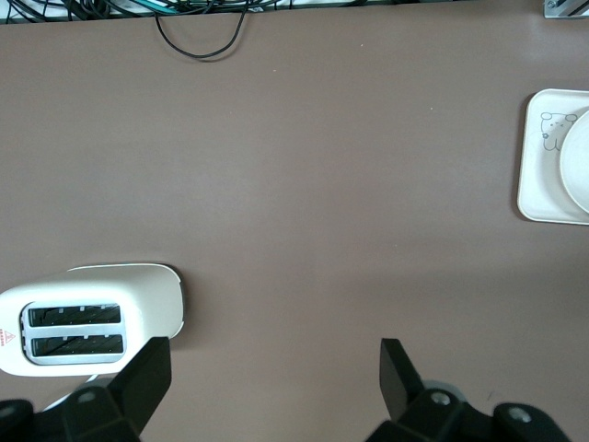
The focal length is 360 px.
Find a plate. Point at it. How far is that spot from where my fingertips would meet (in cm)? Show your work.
Where the fingertips would meet: at (275, 359), depth ≈ 16.4 cm
Plate: at (545, 202), depth ≈ 60.7 cm
Ahead = object depth - fingertip depth = 60.7 - 16.4 = 44.3 cm
Right of the fingertips ≈ 43.6 cm
Down from the fingertips ≈ -10.1 cm
Straight-line distance = √(ahead² + right² + down²) = √(44.3² + 43.6² + (-10.1)²) = 63.0 cm
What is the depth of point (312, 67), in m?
0.609
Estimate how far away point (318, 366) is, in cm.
63.3
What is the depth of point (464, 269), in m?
0.619
